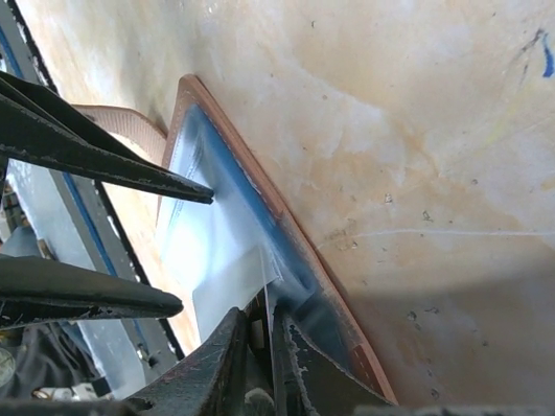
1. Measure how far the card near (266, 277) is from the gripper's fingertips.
1.3 centimetres.
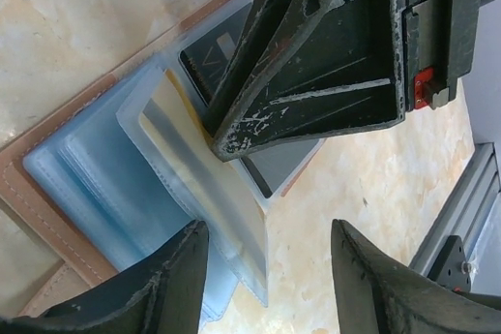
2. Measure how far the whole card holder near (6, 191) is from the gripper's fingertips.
8.6 centimetres.
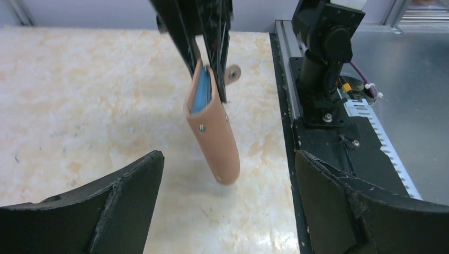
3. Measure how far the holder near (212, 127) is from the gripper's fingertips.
3.6 centimetres.
